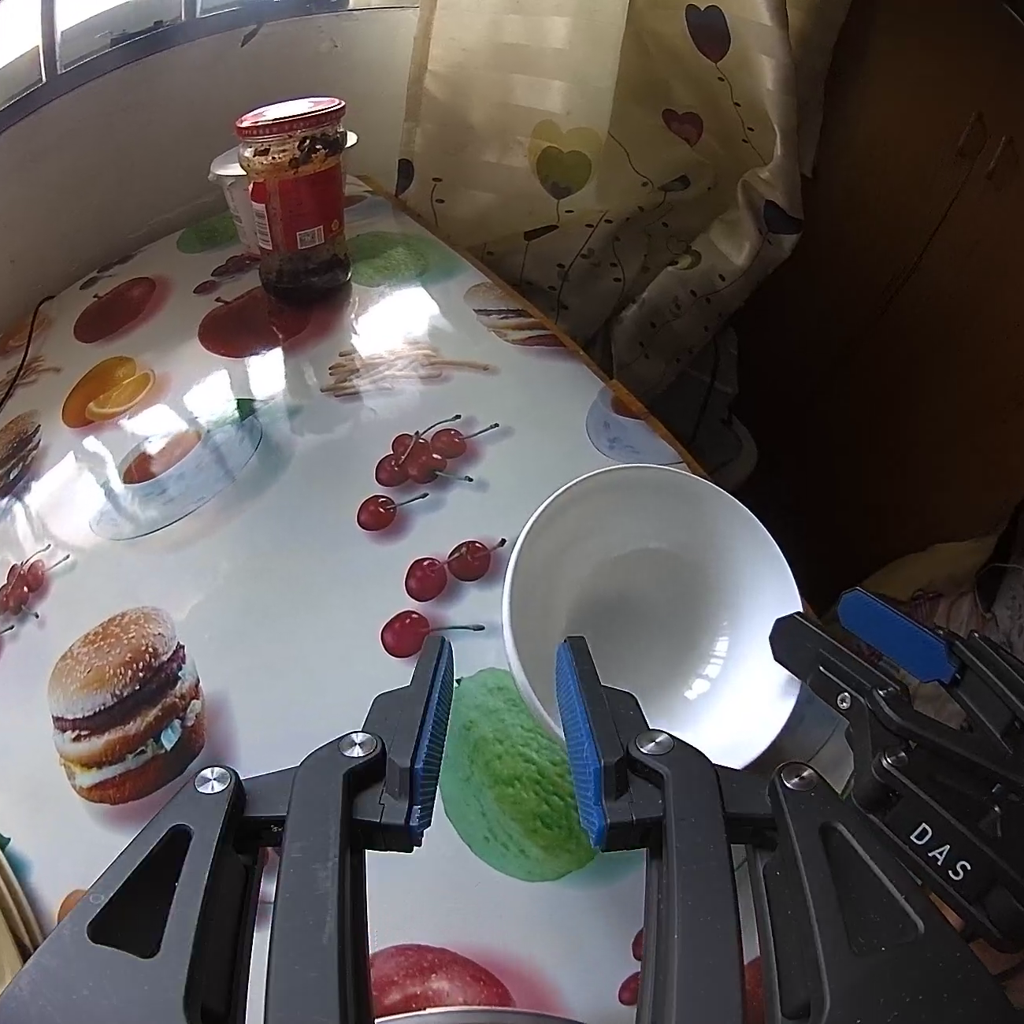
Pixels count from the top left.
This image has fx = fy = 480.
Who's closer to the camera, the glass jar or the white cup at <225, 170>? glass jar
